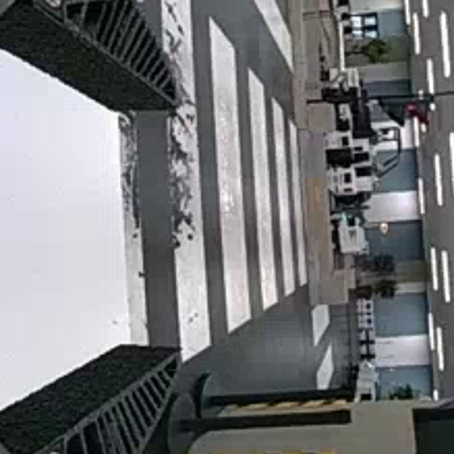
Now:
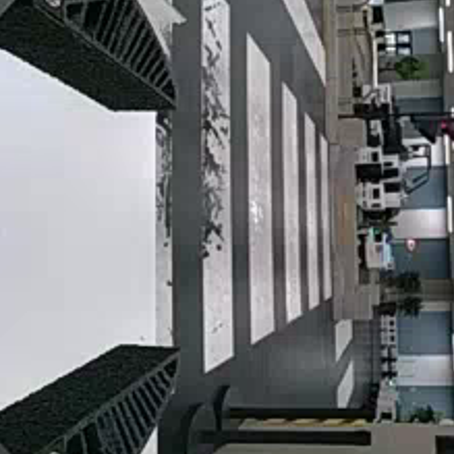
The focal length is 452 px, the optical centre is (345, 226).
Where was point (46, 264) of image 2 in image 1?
[12, 249]
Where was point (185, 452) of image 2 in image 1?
[165, 442]
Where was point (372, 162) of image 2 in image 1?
[342, 147]
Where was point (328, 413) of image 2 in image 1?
[308, 396]
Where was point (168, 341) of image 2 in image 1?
[143, 333]
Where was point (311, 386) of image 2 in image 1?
[291, 371]
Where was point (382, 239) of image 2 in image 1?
[355, 223]
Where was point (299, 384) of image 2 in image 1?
[278, 370]
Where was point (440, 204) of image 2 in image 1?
[411, 186]
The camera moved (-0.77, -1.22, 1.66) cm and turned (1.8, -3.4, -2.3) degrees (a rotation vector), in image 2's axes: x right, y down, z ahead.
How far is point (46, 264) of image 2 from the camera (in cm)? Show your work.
In image 1: (12, 249)
Lens distortion: small
With the camera's turn undone = (12, 249) rotated by (-1.8, 3.4, 2.3) degrees = (50, 250)
Disparity in y = 250 - 264 = -14 px
Pixels from centre = 250 - 226 = 24 px
Depth = (focal length * move down - pixels from centre * move ahead) / disparity = (452 * (-1.22) - 24 * 1.66) / (-14) = (-551.44 - 39.84) / (-14) = -591.28 / (-14) = 42.2 cm
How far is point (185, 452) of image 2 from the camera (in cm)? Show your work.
In image 1: (165, 442)
Lens distortion: small
With the camera's turn undone = (165, 442) rotated by (-1.8, 3.4, 2.3) degrees = (184, 448)
Disparity in y = 448 - 452 = -4 px, too small to triangulate
Estimated depth ≈ 216.3 cm
